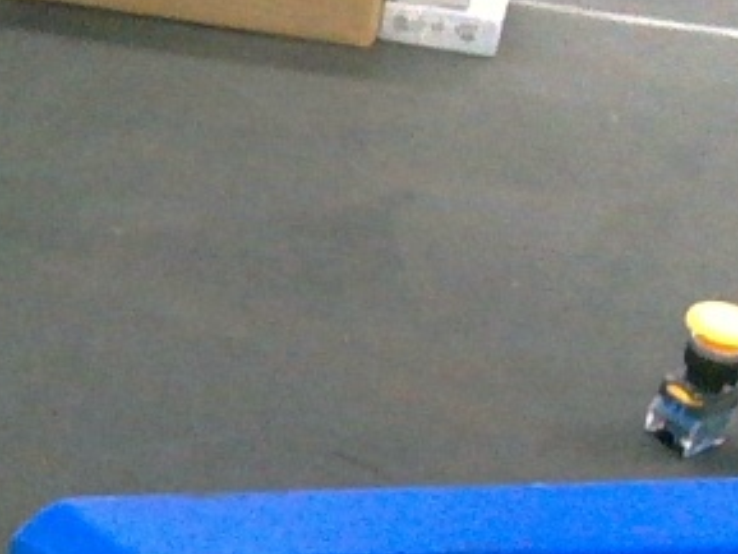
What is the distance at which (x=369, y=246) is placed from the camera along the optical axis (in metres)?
0.783

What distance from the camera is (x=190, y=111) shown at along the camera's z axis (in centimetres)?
99.5

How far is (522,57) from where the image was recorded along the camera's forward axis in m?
1.308

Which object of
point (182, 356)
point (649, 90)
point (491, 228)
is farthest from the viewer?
point (649, 90)

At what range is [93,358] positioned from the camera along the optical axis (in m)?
0.600

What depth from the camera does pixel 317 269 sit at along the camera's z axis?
0.741 meters

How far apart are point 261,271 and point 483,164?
12.33 inches

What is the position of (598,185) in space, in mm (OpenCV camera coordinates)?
(203, -81, 961)

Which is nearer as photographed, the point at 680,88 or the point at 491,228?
the point at 491,228

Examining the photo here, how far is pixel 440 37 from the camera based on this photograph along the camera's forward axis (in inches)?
50.59

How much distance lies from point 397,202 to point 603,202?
0.188m

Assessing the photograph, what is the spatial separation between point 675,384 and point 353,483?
0.186m

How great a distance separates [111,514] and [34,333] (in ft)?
1.869

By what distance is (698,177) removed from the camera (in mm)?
1008

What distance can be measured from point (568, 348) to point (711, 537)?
0.616 meters

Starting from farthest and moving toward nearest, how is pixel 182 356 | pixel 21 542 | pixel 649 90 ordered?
pixel 649 90 > pixel 182 356 > pixel 21 542

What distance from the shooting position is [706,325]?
0.557 meters

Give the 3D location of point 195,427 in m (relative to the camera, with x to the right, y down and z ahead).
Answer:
(-0.095, 0.082, 0.554)

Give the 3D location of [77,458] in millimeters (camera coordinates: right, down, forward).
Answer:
(-151, 94, 518)

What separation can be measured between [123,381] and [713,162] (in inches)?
27.28

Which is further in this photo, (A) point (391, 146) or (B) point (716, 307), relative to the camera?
(A) point (391, 146)

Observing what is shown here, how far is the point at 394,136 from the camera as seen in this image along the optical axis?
1.005m

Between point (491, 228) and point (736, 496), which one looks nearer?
point (736, 496)
